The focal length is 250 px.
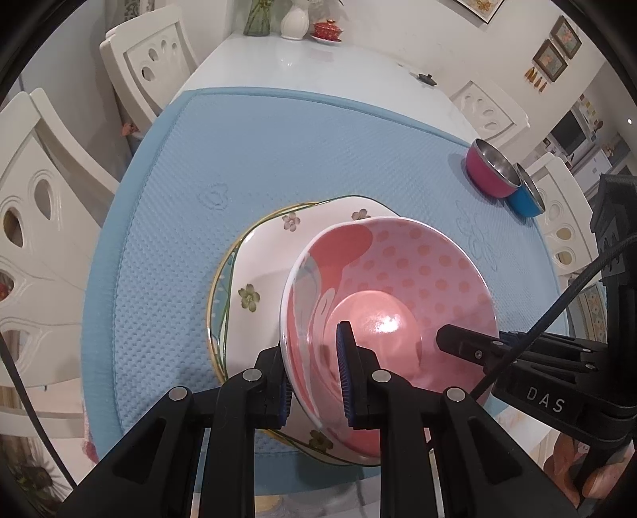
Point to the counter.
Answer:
(318, 52)

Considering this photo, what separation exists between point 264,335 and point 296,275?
0.07 m

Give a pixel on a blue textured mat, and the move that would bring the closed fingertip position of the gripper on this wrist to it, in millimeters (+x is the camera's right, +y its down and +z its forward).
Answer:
(278,151), offset (-42, -164, 124)

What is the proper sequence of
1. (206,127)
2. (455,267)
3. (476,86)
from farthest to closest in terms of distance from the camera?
(476,86)
(206,127)
(455,267)

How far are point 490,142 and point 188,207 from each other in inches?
34.40

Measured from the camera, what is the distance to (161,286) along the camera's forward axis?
0.17 meters

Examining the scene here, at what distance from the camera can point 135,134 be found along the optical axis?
707mm

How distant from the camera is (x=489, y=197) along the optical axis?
0.35 meters

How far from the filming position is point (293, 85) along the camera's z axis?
1.165ft

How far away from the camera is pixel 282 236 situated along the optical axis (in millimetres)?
161

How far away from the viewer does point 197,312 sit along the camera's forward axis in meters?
0.17

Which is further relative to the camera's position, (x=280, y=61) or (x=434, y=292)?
(x=280, y=61)

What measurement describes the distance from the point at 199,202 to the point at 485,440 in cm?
25.1

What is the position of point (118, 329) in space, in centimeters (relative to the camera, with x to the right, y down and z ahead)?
(-15.4, 4.9, 14.1)

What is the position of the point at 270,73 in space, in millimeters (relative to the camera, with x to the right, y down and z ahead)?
(-89, -377, 367)

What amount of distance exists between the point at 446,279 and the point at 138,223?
252mm

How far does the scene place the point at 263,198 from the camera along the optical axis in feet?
0.73

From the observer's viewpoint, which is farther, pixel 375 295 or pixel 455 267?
pixel 375 295

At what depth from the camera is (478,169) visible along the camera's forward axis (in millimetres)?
319

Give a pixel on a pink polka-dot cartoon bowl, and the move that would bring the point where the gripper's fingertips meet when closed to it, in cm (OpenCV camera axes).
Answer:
[398, 295], offset (5.5, -1.6, 2.4)
